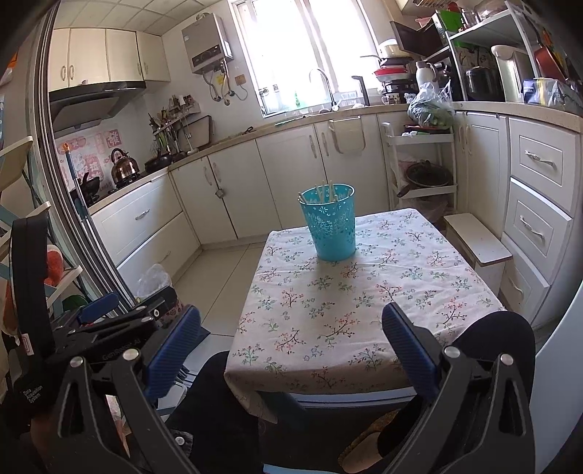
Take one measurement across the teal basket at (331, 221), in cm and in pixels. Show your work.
Physical size ≈ 19.2 cm
Edges: (326, 185), (328, 260)
Apparent size = √((328 - 326)² + (260 - 185)²) = 75 px
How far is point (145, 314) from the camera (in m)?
0.123
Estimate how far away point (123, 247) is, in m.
1.063
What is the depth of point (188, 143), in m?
1.698
